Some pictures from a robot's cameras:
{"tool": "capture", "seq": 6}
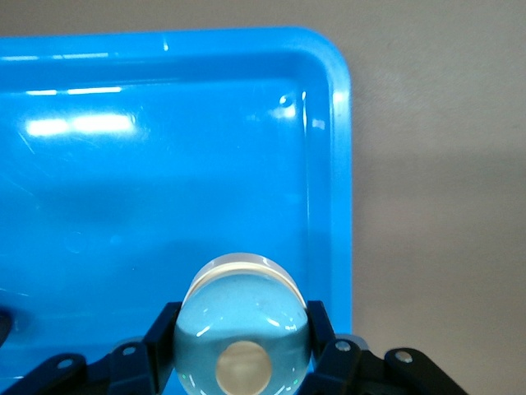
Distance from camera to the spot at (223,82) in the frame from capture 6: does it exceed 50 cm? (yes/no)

No

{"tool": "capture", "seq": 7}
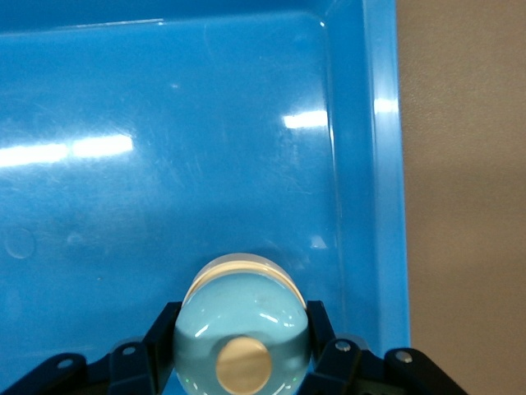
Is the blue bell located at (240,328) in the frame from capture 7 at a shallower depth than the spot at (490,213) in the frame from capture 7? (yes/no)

Yes

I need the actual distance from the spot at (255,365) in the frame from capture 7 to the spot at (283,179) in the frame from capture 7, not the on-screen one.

8.9 cm

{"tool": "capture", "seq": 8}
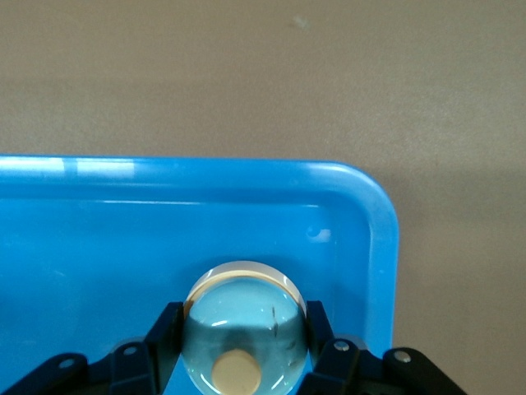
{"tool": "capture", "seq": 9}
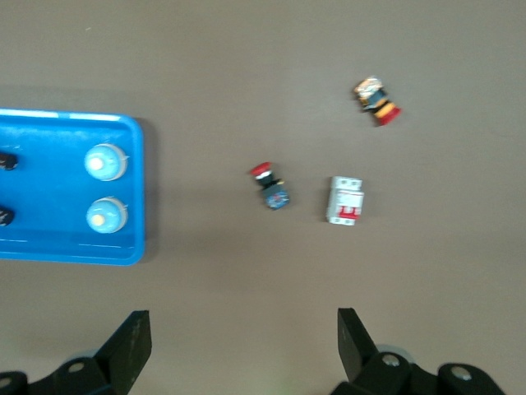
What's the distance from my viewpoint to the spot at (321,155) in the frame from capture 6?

20.8 cm

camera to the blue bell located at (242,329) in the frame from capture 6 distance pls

11.9 cm

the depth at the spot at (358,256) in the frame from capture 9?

58.2 cm

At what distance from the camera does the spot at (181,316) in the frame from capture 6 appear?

12.7 cm

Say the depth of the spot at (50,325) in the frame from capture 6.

24.2 cm

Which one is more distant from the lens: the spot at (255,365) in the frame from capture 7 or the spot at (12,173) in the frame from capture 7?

The spot at (12,173) in the frame from capture 7

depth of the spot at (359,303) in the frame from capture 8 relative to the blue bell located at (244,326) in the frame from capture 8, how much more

3.0 cm

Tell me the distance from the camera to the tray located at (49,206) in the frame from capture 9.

57.9 cm

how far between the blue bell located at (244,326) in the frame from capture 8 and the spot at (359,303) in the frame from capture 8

6.4 cm

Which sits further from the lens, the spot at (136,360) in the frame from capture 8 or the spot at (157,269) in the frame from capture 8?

The spot at (157,269) in the frame from capture 8

